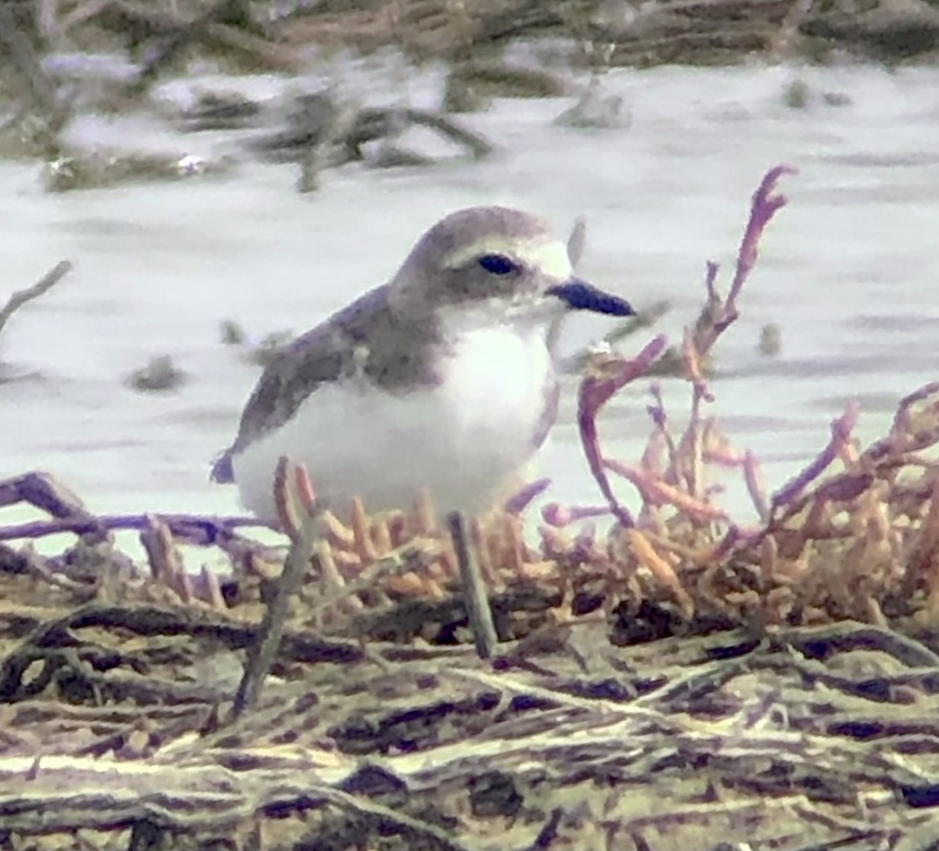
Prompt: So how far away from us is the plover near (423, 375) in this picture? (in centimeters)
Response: 76.9 cm

